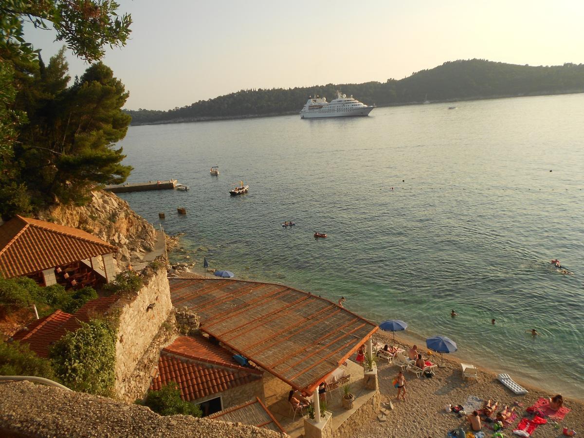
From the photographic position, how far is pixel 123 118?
1182 inches

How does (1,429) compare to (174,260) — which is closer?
(1,429)

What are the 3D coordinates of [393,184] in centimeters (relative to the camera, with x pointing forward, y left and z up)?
(5738, -1504, 508)

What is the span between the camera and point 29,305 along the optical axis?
13305mm

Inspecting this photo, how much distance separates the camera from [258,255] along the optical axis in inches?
1380

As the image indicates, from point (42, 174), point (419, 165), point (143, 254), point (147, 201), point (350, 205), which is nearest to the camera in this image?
point (42, 174)

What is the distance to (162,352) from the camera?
515 inches

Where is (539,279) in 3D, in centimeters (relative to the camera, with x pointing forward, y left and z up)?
(2712, -1734, -425)

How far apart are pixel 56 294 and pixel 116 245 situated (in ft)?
52.6

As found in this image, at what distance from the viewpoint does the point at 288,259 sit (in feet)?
111

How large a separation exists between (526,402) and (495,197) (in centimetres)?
3538

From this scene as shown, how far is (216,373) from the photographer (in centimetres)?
1245

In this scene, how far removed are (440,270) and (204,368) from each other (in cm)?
2208

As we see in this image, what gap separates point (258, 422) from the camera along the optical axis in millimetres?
10609

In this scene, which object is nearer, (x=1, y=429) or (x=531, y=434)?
(x=1, y=429)

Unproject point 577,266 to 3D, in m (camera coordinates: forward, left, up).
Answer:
(28.44, -21.00, -3.52)

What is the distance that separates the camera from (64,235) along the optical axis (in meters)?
16.8

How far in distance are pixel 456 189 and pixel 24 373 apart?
52.7m

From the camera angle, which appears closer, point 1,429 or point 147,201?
point 1,429

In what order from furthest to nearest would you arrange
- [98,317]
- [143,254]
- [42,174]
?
1. [143,254]
2. [42,174]
3. [98,317]

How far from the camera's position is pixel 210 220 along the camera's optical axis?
47.2 meters

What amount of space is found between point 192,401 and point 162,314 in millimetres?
3609

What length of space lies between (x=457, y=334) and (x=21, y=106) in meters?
29.0
